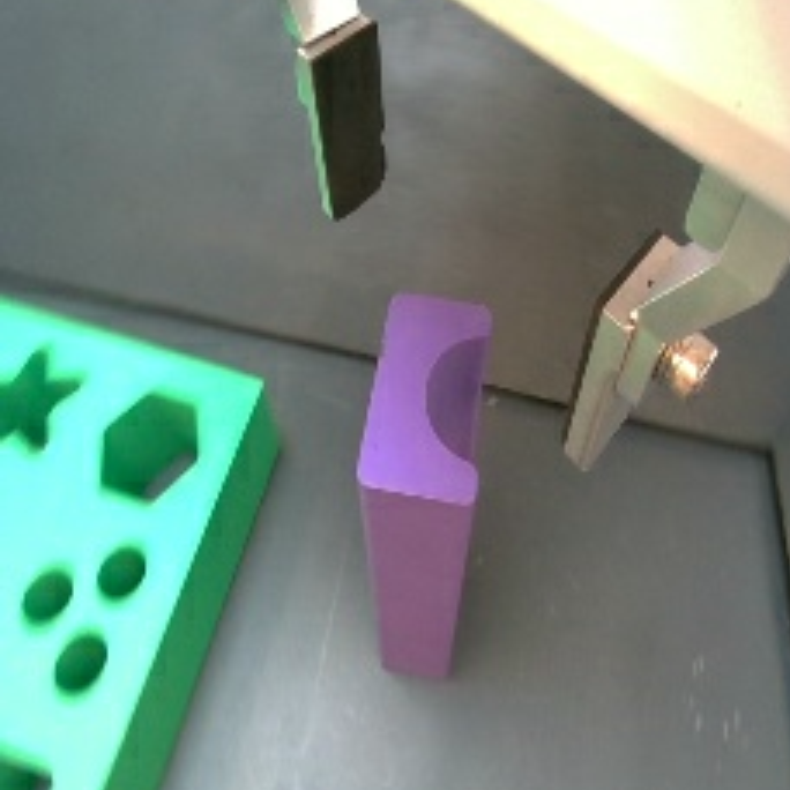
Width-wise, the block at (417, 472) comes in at 35 millimetres.
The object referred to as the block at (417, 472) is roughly 150 millimetres long.
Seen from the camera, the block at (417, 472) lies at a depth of 159 millimetres.
